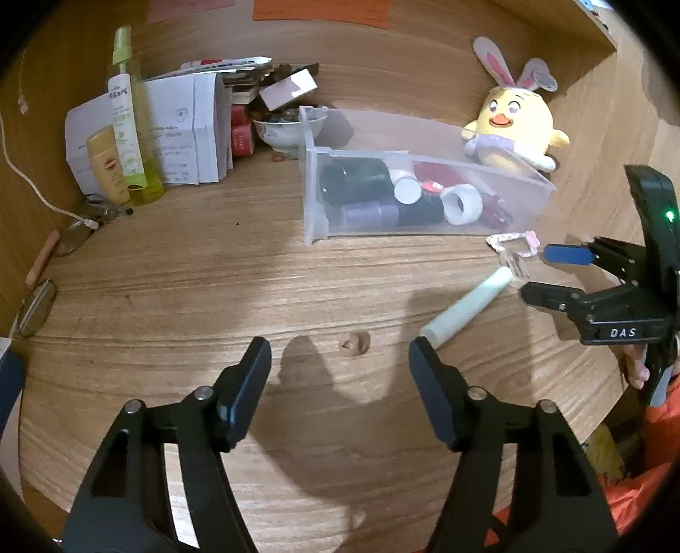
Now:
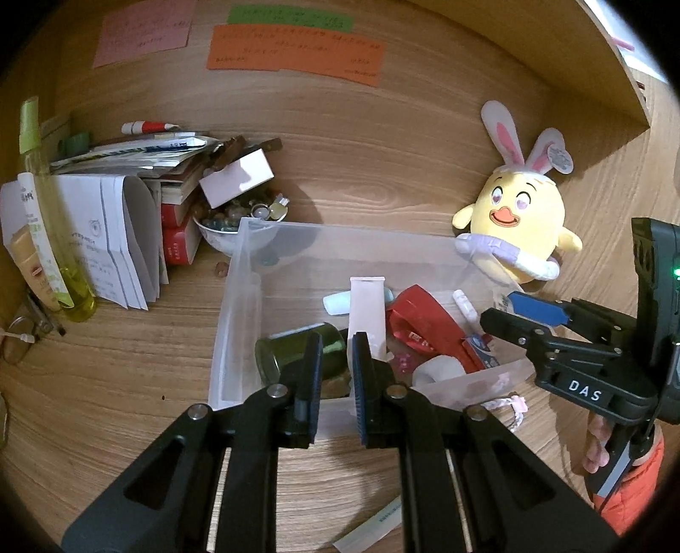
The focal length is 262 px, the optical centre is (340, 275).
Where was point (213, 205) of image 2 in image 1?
[270, 108]
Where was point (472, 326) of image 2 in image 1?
[486, 192]
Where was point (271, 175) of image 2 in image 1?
[315, 86]
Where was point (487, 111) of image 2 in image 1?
[478, 45]
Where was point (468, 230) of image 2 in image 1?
[473, 137]
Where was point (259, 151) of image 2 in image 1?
[305, 70]
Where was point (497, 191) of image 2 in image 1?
[493, 103]
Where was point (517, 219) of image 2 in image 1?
[510, 121]
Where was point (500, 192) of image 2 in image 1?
[495, 103]
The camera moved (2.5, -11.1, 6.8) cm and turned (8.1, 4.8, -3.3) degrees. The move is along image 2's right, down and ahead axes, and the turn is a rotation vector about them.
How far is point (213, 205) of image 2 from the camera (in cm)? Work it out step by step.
In image 1: (270, 108)
Lens distortion: too large to triangulate
Estimated depth ≈ 23.6 cm
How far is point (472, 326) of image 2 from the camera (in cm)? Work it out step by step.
In image 1: (486, 192)
Lens distortion: too large to triangulate
Estimated depth ≈ 25.5 cm
